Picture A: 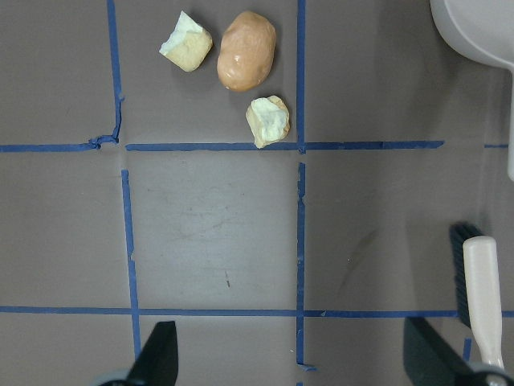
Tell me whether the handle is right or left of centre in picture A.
right
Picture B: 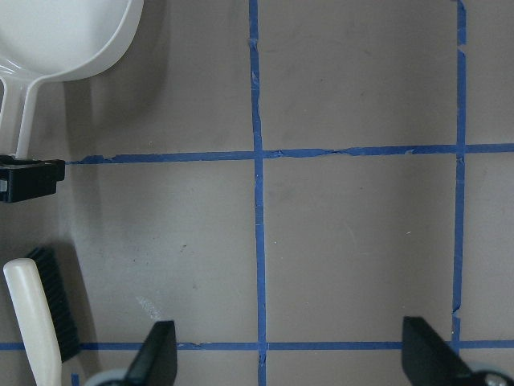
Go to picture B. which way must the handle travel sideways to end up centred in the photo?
right
